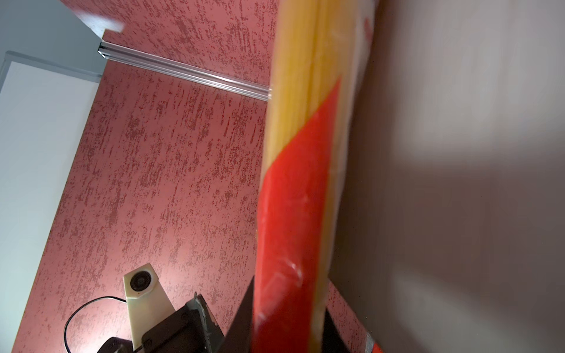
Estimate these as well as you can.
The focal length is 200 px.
Measured from the camera, is point (x=95, y=331) farther than point (x=245, y=325)? Reply YES or NO.
YES.
Guess how far point (x=70, y=203) is from the lens. Round it. Spell it out.
Fifty-seven centimetres.
Which is closer: point (x=225, y=55), point (x=199, y=149)?
Point (x=225, y=55).
From where this photo was taken, how far away is point (x=82, y=280)? Round it. Spell it out.
Fifty-six centimetres.
From where this photo was taken, how far away is point (x=75, y=181)? Round it. Spell it out.
Fifty-eight centimetres.
